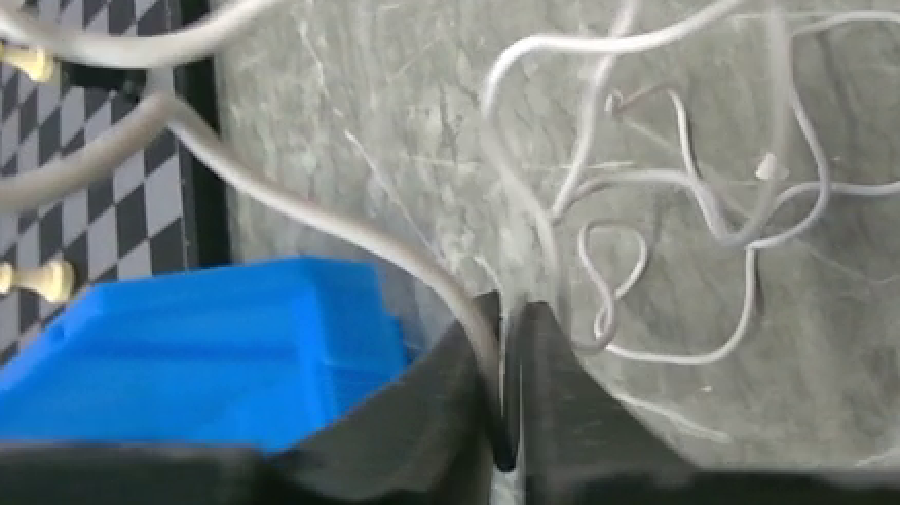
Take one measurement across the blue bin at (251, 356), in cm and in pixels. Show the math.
Real size ≈ 13.6 cm
Edge pixels: (21, 355), (403, 355)
Apparent size = 403 - 21 = 382 px
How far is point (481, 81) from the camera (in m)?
0.32
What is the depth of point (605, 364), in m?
0.27
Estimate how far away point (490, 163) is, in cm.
31.2
